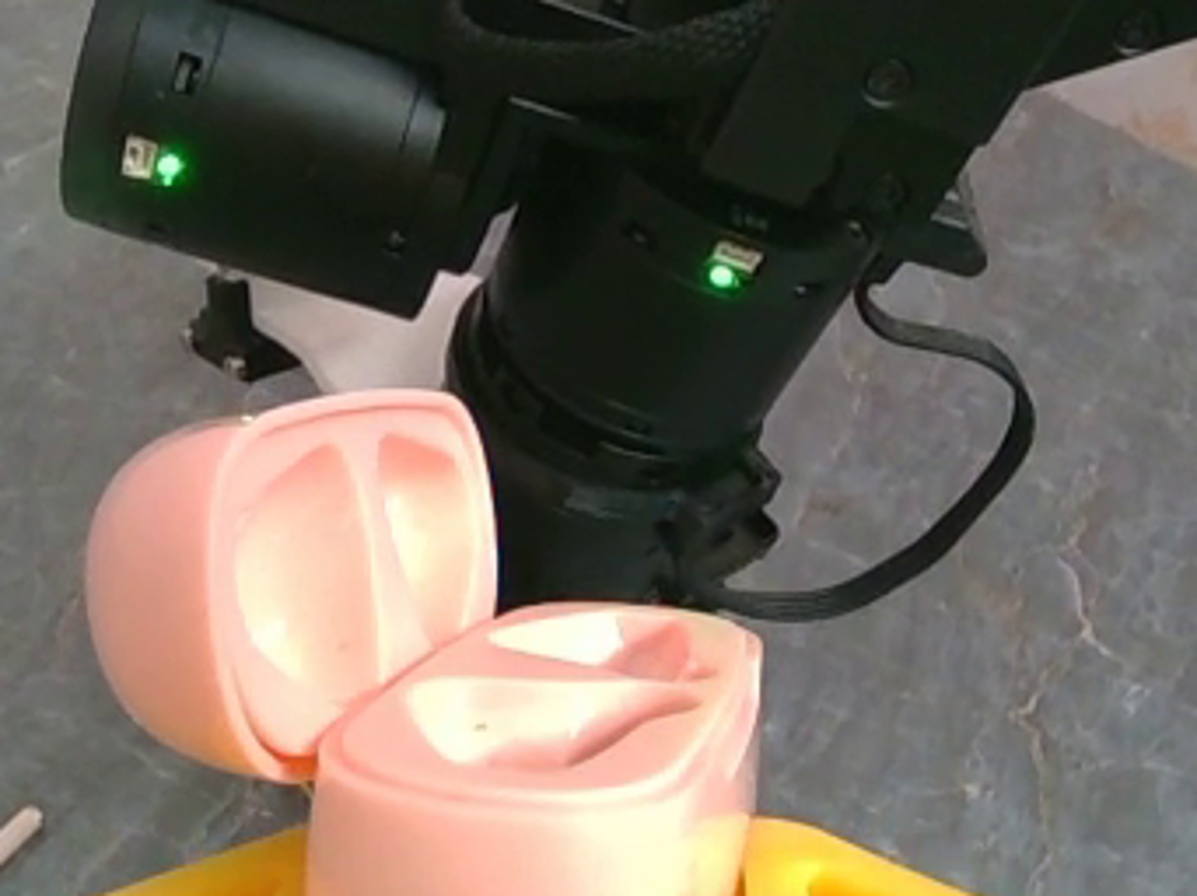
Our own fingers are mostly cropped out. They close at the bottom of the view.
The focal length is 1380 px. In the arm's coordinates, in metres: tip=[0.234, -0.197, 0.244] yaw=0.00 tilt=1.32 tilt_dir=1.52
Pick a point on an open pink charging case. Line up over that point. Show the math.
Open pink charging case: at (523, 890)
Spot straight below the gripper: (539, 894)
Offset right in the picture ~ -0.005 m
Offset up in the picture ~ -0.015 m
Picture right, in the arm's axes = (cos(yaw), sin(yaw)) = (cos(0.00), sin(0.00)) = (1.000, 0.000)
Picture up, in the arm's axes = (-sin(yaw), cos(yaw)) = (0.000, 1.000)
Move = offset right * picture right + offset up * picture up = -0.005 * (1.000, 0.000) + (-0.015) * (0.000, 1.000) = (-0.005, -0.015) m
New position = tip + move = (0.234, -0.197) + (-0.005, -0.015) = (0.229, -0.212) m
Distance to move = sqrt((-0.005)**2 + (-0.015)**2) = 0.016 m
Lined up before moving (within 0.02 m)? 0.016 < 0.02, so yes
